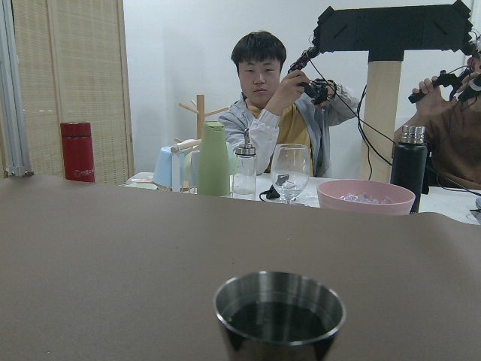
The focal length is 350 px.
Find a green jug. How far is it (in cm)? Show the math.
Pixel: (214, 168)
Edge pixels: (199, 158), (228, 158)
Apparent span = 228 − 199 = 29 px
Physical span ≈ 5.9 cm
Distance = focal length × physical span / apparent span = 350 × 5.9 / 29 = 71.2 cm
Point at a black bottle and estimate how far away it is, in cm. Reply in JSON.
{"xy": [409, 156], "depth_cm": 79.6}
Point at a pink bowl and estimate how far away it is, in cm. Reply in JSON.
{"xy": [403, 207], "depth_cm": 65.5}
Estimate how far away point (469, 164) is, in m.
1.437
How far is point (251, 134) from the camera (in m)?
1.229
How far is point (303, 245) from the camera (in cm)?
45.2
